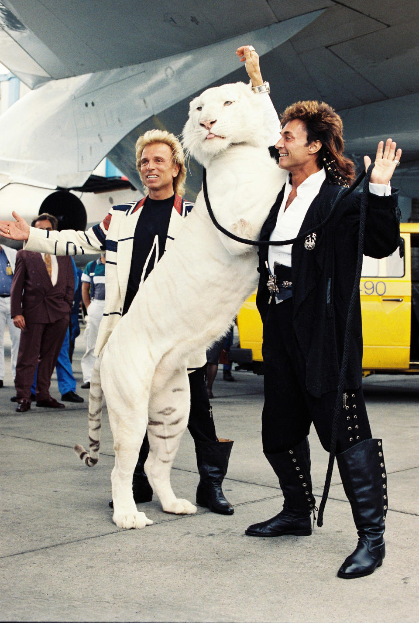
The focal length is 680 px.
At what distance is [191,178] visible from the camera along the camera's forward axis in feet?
31.4

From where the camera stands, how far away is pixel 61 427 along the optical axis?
564cm

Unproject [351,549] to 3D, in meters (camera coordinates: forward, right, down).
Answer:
(2.78, 0.58, 0.98)

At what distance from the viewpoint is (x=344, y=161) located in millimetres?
2652

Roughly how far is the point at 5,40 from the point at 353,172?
29.5 feet

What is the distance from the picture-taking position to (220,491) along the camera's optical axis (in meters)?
3.37

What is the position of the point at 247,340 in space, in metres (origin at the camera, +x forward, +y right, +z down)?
(7.37, 0.42, 0.32)

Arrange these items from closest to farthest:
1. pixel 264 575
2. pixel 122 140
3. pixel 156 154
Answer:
pixel 264 575
pixel 156 154
pixel 122 140

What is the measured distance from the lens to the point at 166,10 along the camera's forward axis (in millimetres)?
8211

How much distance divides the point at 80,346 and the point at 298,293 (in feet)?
37.8

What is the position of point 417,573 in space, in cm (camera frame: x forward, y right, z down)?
(250, 77, 97)

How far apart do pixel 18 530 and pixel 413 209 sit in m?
11.1

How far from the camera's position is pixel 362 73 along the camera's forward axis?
8.29 meters

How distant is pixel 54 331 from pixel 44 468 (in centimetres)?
275

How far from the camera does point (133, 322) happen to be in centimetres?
297

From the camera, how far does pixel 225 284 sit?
2.77 meters

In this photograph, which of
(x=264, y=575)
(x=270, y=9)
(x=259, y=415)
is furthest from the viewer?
(x=270, y=9)

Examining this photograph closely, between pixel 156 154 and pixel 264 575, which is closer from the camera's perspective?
pixel 264 575

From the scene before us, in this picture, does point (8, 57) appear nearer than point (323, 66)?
No

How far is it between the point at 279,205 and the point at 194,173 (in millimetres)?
7208

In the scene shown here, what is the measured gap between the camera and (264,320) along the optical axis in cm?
281

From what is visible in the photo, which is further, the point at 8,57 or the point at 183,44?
the point at 8,57

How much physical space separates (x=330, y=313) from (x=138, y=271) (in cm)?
116
